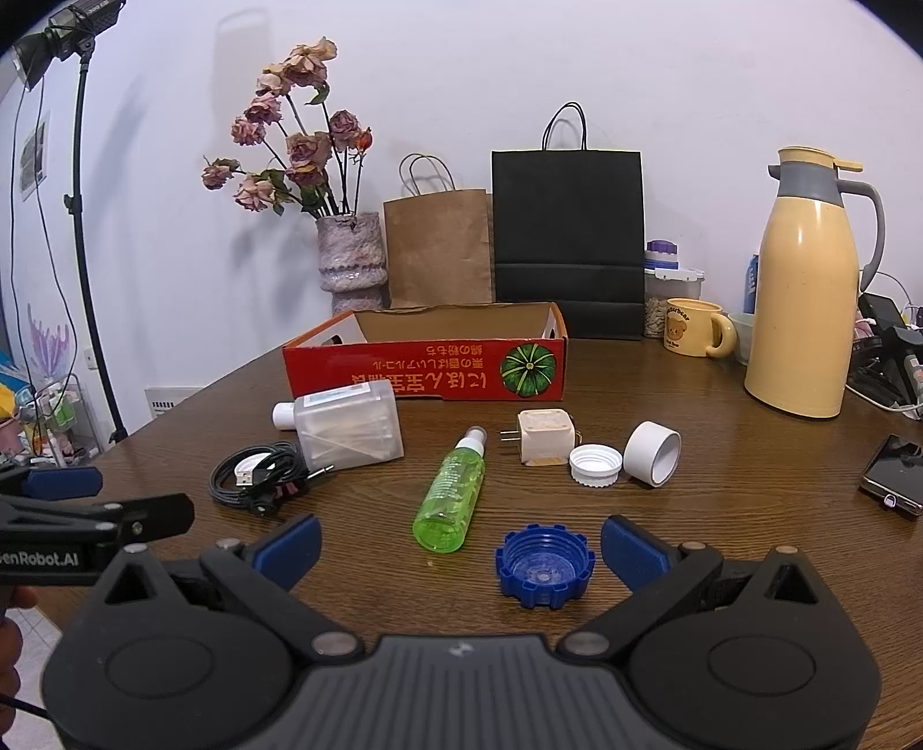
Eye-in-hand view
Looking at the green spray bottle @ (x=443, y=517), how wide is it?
About 0.030 m, judging by the image.

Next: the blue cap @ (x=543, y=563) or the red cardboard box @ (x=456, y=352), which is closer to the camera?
The blue cap, I think.

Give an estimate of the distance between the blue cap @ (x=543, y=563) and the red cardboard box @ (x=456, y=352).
It's about 0.275 m.

